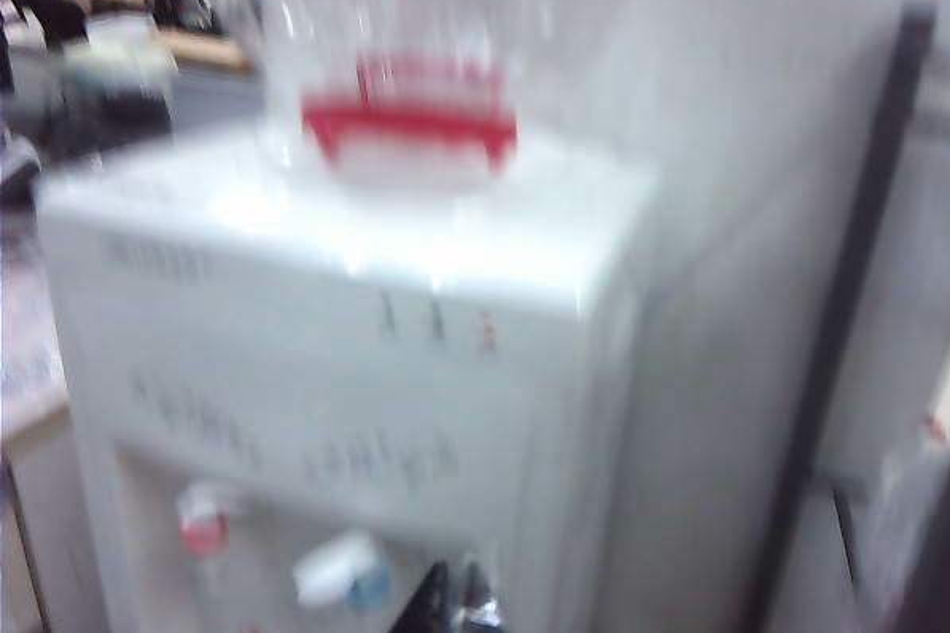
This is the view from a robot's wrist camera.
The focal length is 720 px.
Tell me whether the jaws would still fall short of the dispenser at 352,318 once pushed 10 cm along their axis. Yes.
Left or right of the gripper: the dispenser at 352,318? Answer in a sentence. To line up with the dispenser at 352,318, the gripper must shift left.
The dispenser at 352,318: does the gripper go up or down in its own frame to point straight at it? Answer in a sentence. To aim directly at the dispenser at 352,318, the end effector must shift, in its own frame, down.
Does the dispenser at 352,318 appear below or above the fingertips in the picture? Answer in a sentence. In the picture, the dispenser at 352,318 is above the fingertips.
